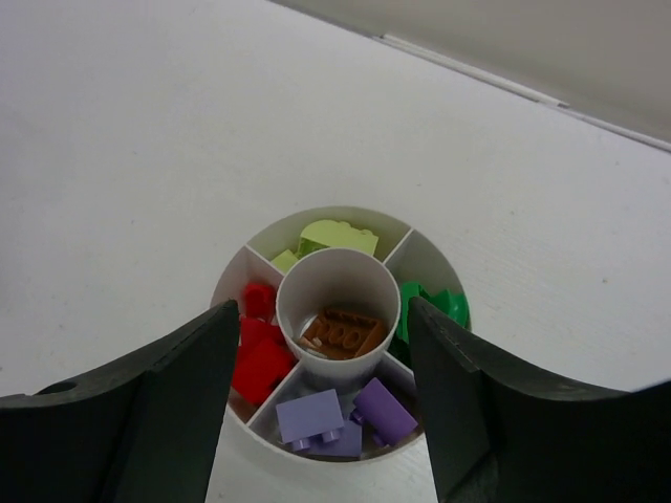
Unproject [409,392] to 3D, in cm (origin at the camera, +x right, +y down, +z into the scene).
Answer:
(3.9, 7.5, 22.4)

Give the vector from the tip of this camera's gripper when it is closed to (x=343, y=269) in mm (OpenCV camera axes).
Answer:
(8, -11, 85)

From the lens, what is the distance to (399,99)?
43.7cm

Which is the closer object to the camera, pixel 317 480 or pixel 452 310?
pixel 452 310

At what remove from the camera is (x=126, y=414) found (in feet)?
0.229

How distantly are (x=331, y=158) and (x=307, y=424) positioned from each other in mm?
263

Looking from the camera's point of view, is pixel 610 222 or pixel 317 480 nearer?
pixel 317 480

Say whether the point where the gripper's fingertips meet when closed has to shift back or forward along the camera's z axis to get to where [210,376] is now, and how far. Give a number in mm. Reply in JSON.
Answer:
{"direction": "back", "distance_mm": 35}

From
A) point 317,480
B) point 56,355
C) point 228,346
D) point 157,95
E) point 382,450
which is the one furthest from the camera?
point 157,95

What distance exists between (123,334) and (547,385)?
32.6 centimetres

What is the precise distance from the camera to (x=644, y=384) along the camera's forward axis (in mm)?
302

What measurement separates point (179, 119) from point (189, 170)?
0.069 metres

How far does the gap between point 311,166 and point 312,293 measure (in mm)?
185

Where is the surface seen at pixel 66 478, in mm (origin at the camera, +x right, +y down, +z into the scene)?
(-39, 32, 58)

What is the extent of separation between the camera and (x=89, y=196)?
383 millimetres

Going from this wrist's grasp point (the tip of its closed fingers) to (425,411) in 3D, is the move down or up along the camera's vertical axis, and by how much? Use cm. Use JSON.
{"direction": "down", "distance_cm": 2.7}

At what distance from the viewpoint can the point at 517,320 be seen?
1.066 ft

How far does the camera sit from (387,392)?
214 millimetres

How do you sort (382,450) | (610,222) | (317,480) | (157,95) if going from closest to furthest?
(382,450) < (317,480) < (610,222) < (157,95)

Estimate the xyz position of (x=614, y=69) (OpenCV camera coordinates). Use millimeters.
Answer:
(270, -180, 399)

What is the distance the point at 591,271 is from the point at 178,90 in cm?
44.1

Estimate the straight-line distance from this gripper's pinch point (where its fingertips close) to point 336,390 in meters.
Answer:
0.093

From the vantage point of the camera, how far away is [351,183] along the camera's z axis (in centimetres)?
38.6

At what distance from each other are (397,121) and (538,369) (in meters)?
0.376

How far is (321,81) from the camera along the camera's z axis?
0.450 meters

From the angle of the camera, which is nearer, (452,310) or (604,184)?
(452,310)

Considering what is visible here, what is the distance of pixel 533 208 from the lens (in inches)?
14.71
